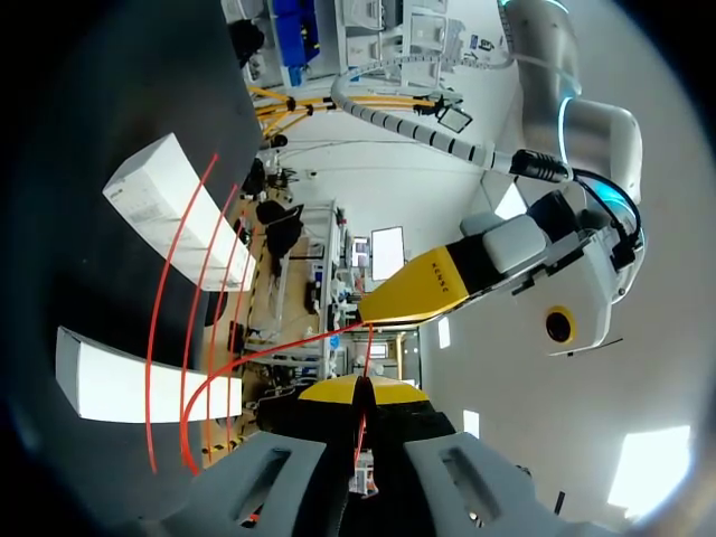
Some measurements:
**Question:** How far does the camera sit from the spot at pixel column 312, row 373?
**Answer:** 3.12 metres

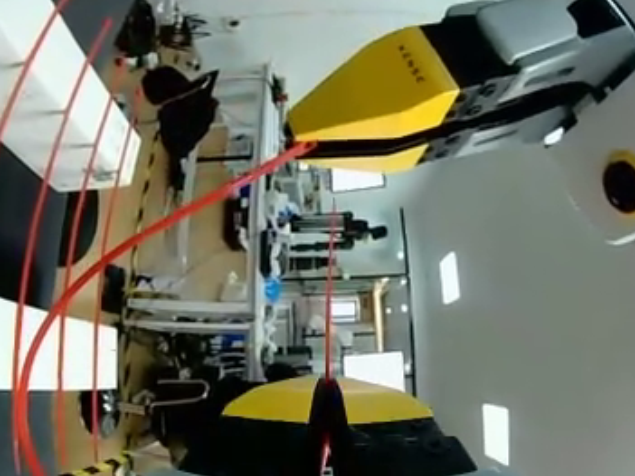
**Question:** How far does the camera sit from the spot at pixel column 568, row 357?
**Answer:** 2.10 metres

